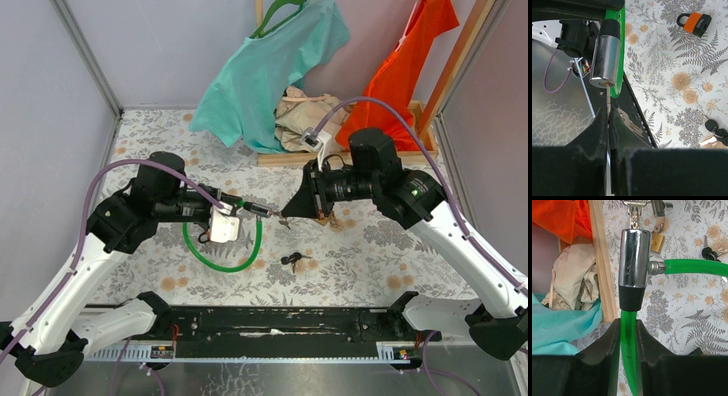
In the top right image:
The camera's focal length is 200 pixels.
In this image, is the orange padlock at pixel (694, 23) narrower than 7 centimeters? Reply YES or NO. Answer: YES
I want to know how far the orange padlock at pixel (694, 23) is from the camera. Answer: ~0.430 meters
